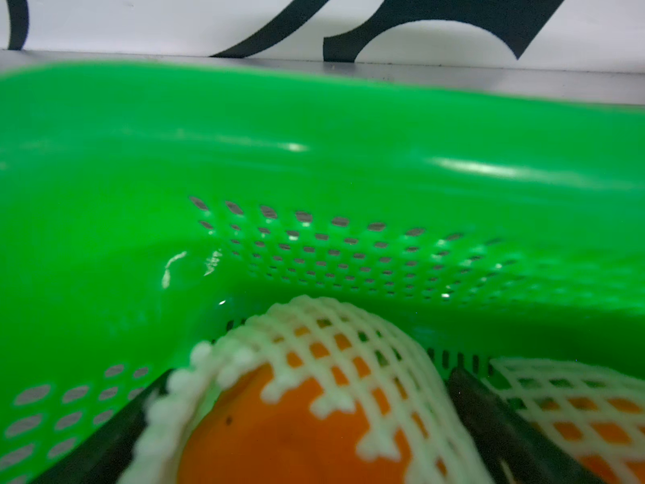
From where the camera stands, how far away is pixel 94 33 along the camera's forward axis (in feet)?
0.504

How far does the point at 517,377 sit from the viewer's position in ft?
0.362

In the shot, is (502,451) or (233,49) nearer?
(502,451)

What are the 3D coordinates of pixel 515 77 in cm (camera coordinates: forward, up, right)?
(16.0, 9.0, 11.2)

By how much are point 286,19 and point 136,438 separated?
18.6cm

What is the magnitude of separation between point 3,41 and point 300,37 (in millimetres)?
194

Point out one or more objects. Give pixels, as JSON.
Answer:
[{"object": "netted orange", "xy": [271, 452]}]

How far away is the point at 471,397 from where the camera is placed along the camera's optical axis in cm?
8.5

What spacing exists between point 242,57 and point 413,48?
0.104 m

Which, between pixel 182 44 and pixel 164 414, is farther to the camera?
pixel 182 44

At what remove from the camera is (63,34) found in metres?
0.156

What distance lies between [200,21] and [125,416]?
7.13 inches

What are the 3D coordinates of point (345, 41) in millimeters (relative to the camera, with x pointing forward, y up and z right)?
(156, 110, 13)

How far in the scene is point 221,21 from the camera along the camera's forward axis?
148 mm

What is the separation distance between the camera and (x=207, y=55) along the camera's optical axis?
16.3 cm

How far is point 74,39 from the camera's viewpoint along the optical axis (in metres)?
0.157

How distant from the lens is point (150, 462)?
68 millimetres

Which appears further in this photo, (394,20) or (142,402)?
(394,20)
